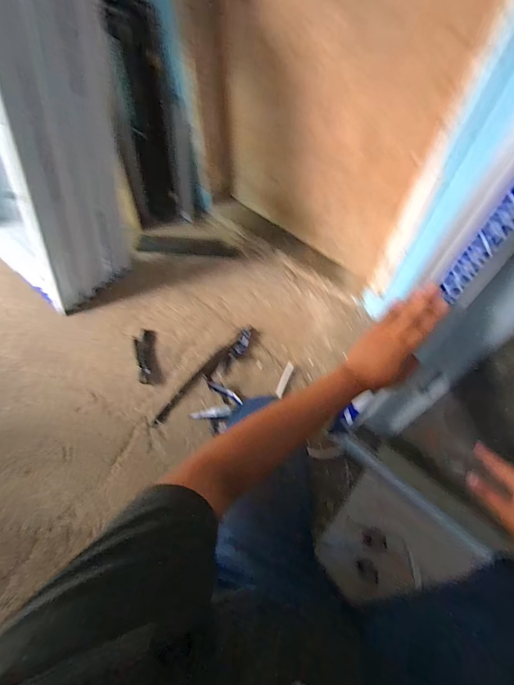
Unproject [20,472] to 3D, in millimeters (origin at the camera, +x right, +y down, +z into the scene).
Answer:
(-608, 333, 830)

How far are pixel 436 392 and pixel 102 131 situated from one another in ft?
3.513

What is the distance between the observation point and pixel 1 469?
83.2 cm

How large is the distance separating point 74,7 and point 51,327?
0.778 m

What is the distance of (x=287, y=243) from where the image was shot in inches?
46.17

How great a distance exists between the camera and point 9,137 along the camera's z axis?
2.332ft

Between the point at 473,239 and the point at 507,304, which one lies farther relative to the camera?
the point at 507,304

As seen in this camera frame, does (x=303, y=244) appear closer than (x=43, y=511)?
No

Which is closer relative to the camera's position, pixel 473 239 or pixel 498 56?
pixel 473 239

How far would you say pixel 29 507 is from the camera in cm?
78.9

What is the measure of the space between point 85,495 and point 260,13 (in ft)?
3.992

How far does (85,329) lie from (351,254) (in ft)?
2.833

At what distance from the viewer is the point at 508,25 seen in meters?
0.440

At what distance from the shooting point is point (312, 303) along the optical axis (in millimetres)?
1060

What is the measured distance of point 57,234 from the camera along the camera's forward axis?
0.899 metres

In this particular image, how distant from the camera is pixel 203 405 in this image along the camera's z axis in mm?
890

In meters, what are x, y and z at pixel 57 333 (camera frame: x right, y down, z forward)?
(-0.616, -0.027, 0.998)

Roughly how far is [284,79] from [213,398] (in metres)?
0.836

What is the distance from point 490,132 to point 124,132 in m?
0.956

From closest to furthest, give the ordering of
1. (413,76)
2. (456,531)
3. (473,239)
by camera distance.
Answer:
(473,239) < (413,76) < (456,531)

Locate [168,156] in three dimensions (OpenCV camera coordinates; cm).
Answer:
(-31.9, -67.2, 116.4)

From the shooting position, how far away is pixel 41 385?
0.930 m

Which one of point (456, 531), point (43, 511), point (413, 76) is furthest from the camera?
point (43, 511)
